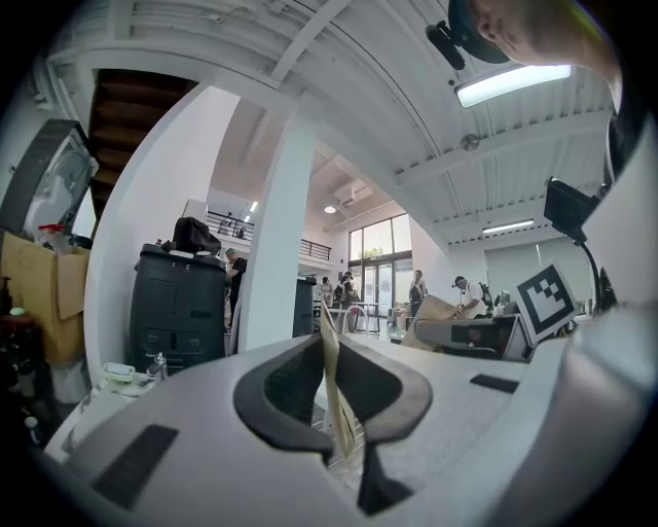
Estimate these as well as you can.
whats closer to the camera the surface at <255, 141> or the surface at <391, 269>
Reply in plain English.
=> The surface at <255, 141> is nearer.
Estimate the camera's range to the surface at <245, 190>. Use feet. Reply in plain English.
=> About 17.1 feet from the camera.
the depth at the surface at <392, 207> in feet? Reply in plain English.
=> Estimated at 19.6 feet.
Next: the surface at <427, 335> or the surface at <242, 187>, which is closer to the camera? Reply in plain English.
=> The surface at <427, 335> sits closer.
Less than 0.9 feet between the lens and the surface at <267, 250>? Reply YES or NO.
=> NO
